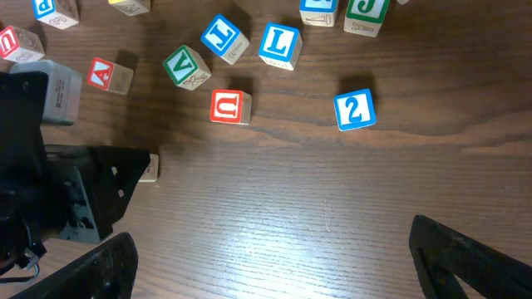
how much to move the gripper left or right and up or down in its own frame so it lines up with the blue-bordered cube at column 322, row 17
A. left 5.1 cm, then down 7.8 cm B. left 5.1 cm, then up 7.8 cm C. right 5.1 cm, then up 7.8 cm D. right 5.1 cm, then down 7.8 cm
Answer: C
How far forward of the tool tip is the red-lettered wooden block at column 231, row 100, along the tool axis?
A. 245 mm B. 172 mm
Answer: B
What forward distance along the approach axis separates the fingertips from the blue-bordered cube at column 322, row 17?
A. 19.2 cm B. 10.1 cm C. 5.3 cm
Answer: A
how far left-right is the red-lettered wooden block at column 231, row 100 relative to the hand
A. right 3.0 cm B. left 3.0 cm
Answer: B
